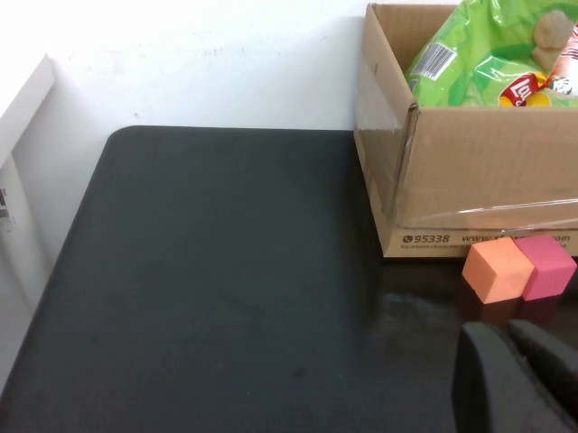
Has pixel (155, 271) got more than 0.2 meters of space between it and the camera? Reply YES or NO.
YES

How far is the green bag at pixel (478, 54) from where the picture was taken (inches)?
17 inches

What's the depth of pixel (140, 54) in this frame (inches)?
23 inches

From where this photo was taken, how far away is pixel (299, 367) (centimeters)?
38 centimeters

